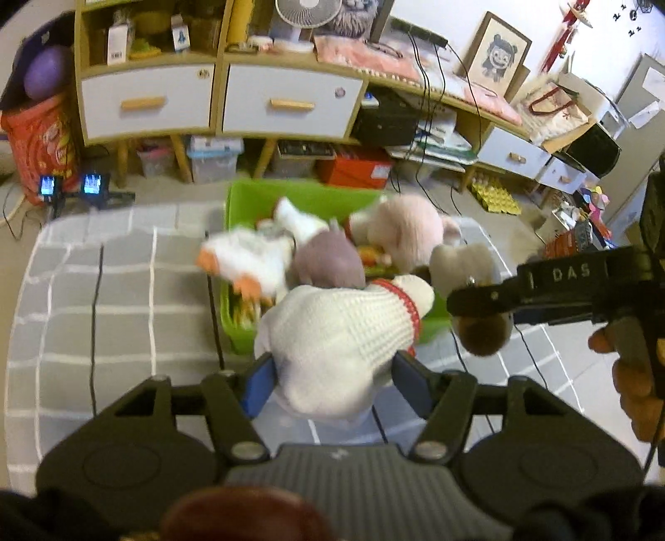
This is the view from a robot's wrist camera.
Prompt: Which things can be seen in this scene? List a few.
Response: Soft toys, green bin, grippers, white drawers, fan, framed picture

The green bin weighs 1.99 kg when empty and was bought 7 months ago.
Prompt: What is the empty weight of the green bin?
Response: 1.99 kg

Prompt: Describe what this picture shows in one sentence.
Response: A gripper holds a white knitted soft toy in front of a green bin of plush toys on a grey checked cloth, with a second gripper at the right and a wooden unit with white drawers behind.

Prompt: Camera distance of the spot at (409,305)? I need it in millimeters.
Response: 158

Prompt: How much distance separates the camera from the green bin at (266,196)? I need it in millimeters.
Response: 377

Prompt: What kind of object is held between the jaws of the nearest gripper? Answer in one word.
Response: Plush

